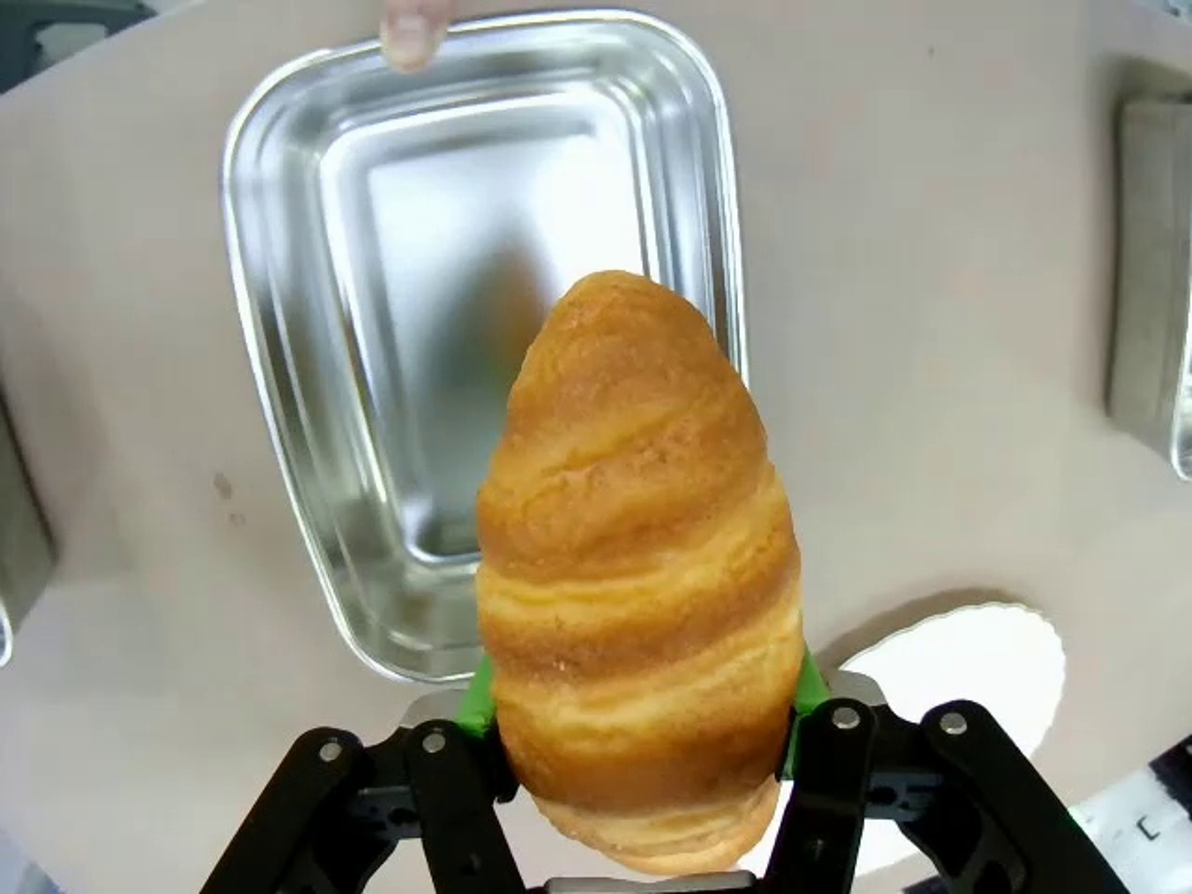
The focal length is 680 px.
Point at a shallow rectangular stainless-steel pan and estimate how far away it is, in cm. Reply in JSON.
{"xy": [412, 215], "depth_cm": 19.6}
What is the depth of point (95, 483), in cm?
21.5
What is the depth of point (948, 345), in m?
0.24
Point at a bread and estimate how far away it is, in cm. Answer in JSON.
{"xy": [639, 576], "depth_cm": 9.6}
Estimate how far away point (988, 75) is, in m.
0.20
